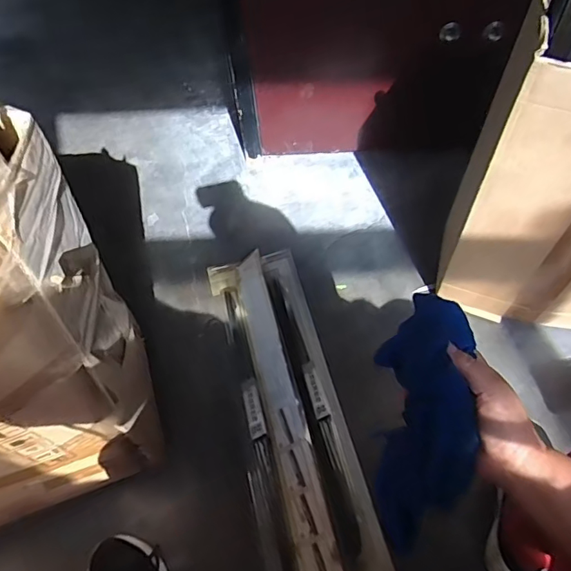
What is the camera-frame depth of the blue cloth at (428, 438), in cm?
44.3
